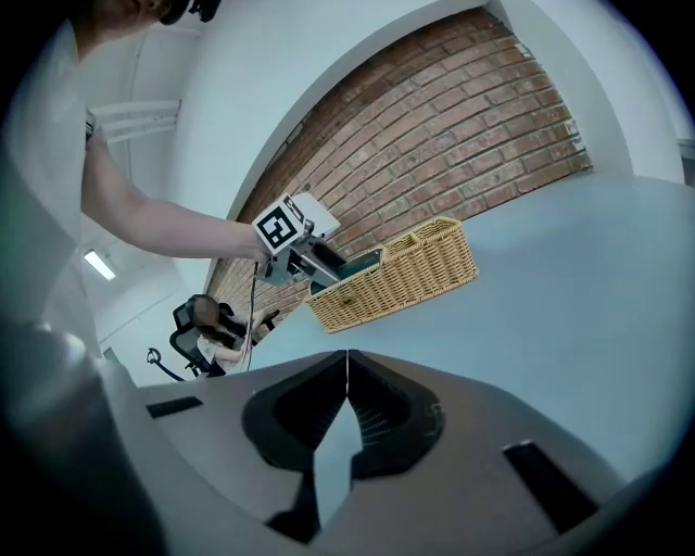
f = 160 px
I want to know how far the container is from the camera. Give it in centimetres. Reply in plain English. Not visible? Then just say "missing".
Answer: The estimated depth of the container from the camera is 24.5 cm.
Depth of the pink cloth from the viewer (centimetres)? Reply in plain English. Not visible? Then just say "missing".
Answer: missing
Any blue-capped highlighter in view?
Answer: No.
